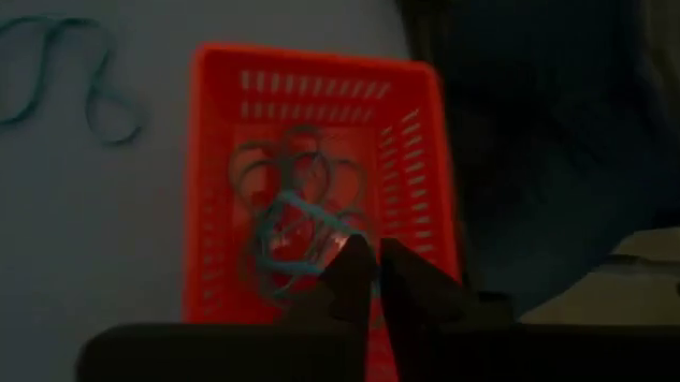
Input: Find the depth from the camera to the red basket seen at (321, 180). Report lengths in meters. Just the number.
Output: 0.206
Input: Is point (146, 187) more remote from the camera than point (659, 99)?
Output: No
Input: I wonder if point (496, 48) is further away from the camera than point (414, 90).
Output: Yes
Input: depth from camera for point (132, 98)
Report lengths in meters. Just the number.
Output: 0.188
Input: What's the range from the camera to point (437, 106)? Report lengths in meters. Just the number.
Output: 0.167
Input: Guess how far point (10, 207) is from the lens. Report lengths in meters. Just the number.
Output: 0.165
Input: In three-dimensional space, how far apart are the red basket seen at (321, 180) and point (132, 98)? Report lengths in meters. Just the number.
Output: 0.112
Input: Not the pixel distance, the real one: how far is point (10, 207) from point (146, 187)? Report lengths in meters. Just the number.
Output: 0.059
